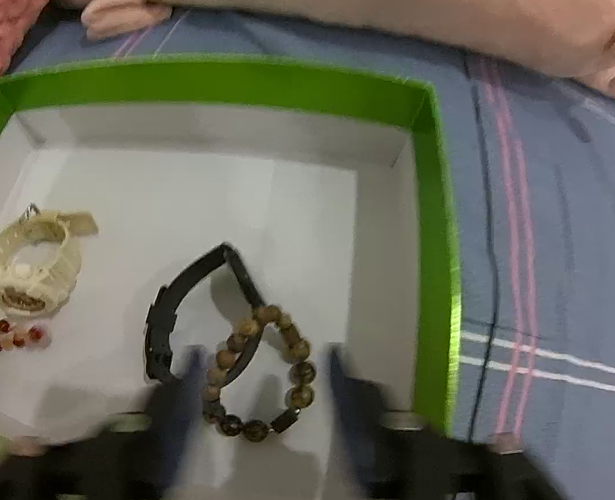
The depth of pixel [424, 121] is 16.7 centimetres.
Pixel [118, 356] appears at a camera distance of 16.7 centimetres.
From pixel [484, 137] to pixel [424, 121] it is 11.9 centimetres.
The depth of pixel [271, 148] is 21.6 centimetres.
